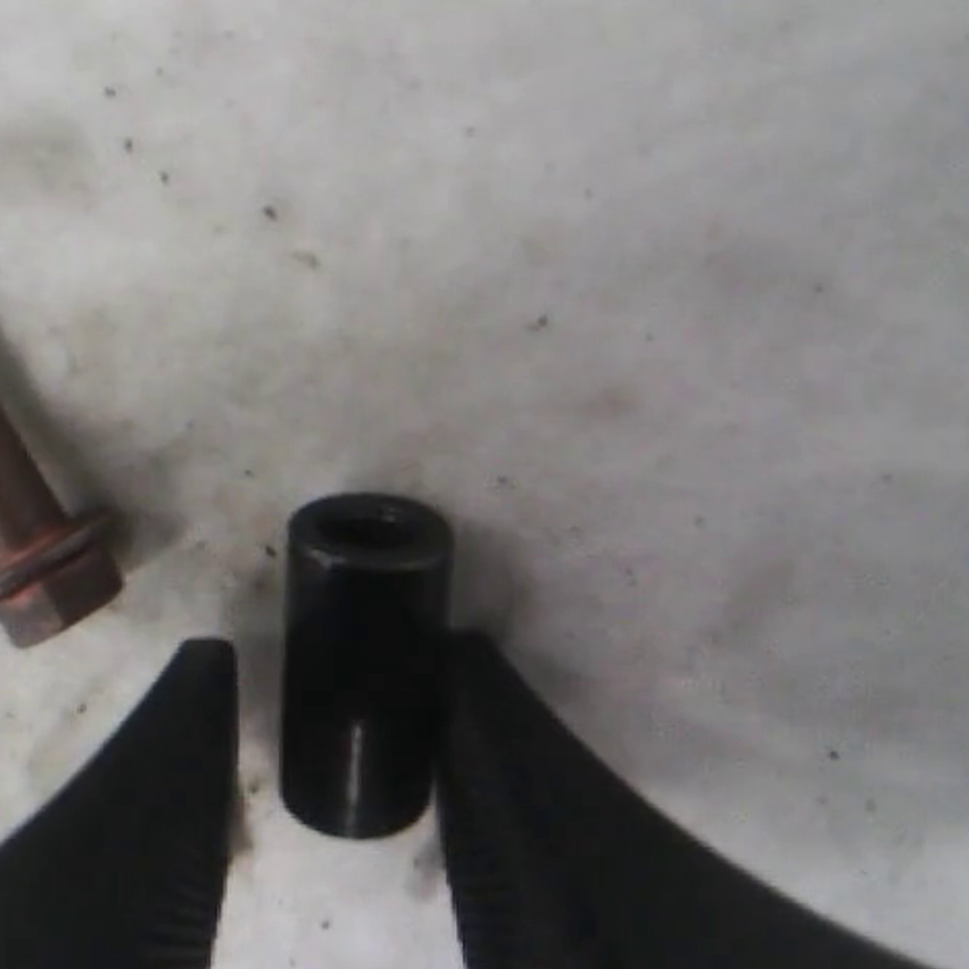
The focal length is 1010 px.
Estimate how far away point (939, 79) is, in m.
0.09
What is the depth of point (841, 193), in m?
0.09
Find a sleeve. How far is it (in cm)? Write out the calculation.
Position in the image: (366, 693)
Opposite edges: (349, 837), (374, 495)
Span in pixels = sqrt((374 - 349)^2 + (837 - 495)^2) = 343 px
Actual span: about 3.6 cm
Depth = focal length * actual span / span in pixels = 1010 * 3.6 / 343 = 10.6 cm
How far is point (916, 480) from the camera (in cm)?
9.9
